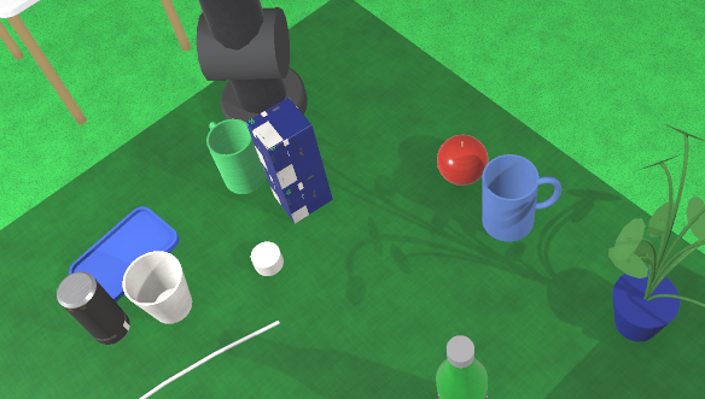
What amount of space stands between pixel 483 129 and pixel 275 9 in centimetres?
38.2

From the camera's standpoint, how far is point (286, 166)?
44.36 inches

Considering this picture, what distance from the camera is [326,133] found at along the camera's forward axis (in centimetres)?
132.7

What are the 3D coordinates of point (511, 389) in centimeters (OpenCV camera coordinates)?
(21.0, 25.1, 106.0)

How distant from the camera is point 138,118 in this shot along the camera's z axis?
2.33 metres

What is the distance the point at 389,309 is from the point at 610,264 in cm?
32.2

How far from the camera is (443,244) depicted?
1188mm

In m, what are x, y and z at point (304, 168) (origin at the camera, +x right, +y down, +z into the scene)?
(-0.068, -0.045, 1.153)

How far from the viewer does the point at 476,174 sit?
1193 millimetres

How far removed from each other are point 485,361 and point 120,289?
21.63 inches

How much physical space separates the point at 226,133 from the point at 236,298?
258 mm

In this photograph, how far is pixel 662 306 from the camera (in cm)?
101.4

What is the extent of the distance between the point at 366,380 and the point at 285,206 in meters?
0.29

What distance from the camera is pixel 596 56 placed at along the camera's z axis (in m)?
2.23

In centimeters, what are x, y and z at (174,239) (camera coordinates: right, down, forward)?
(-27.3, 6.1, 124.2)

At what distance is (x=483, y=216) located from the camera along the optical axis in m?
1.17

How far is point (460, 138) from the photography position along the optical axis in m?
1.20
